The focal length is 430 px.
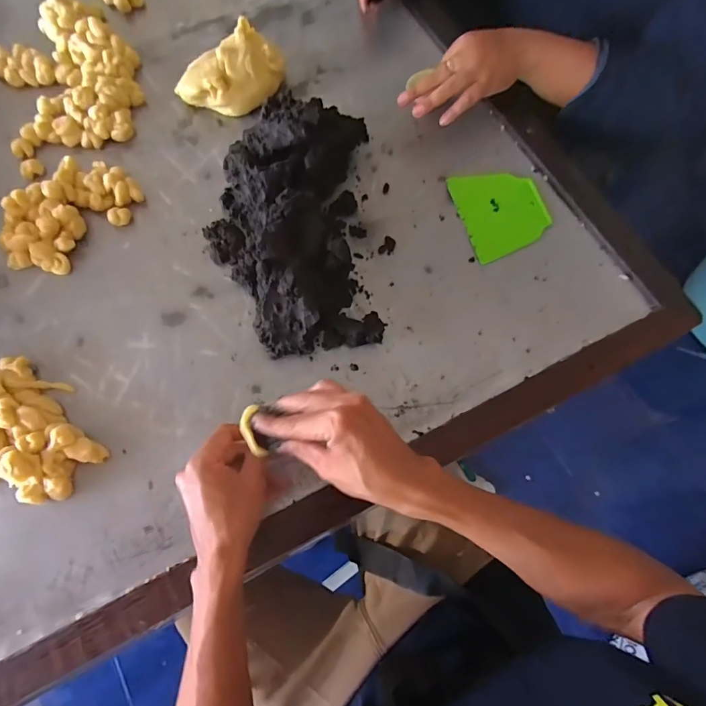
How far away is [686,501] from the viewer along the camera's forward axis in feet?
3.397

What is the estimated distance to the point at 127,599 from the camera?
0.372 metres

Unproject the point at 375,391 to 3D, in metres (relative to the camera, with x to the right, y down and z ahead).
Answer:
(0.025, 0.043, 0.466)

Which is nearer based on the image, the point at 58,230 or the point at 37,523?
the point at 37,523

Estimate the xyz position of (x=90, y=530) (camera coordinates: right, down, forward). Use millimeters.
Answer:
(-254, 172, 401)

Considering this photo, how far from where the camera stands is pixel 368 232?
53.5cm

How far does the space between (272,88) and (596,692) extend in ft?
2.286

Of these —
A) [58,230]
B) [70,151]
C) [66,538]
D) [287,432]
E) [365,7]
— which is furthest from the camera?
[365,7]

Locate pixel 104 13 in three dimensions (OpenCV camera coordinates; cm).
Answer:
(-36.5, -49.4, 64.5)

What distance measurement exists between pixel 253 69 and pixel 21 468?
1.735 ft

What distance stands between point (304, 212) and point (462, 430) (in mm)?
285

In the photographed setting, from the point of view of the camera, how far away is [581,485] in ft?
3.614

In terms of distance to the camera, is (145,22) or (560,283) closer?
(560,283)

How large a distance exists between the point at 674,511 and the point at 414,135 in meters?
1.070

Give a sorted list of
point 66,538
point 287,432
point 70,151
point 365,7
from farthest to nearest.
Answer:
1. point 365,7
2. point 70,151
3. point 66,538
4. point 287,432

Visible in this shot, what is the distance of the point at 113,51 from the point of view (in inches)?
22.87

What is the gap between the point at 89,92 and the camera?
55.5 centimetres

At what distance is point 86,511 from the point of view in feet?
1.333

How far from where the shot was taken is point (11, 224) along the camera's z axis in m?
0.490

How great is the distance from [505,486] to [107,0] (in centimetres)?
123.7

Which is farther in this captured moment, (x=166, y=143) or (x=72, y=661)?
(x=166, y=143)

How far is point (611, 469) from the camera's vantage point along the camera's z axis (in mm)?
1083

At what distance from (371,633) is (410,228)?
47.3cm
